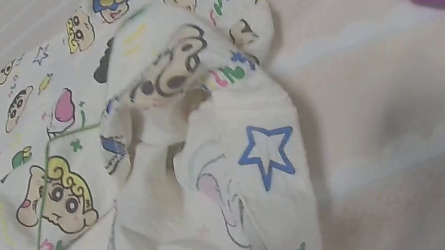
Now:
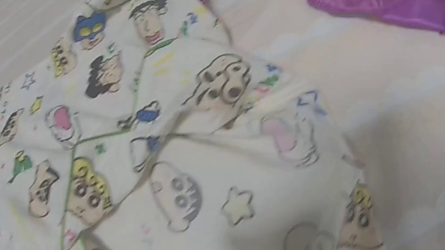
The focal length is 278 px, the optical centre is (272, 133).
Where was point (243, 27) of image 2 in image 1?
[301, 8]
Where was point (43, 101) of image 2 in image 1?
[52, 80]
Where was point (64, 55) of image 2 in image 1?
[80, 28]
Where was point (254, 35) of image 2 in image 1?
[315, 18]
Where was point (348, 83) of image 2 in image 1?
[436, 93]
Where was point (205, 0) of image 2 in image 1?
out of view
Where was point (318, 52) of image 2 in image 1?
[398, 48]
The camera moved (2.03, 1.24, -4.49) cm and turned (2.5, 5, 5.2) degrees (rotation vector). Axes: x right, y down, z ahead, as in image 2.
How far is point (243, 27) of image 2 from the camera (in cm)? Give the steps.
In image 1: (301, 8)
Lens distortion: too large to triangulate
Depth by eye ≈ 22.1 cm
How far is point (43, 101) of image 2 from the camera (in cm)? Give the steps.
In image 1: (52, 80)
Lens distortion: too large to triangulate
Depth by eye ≈ 24.9 cm
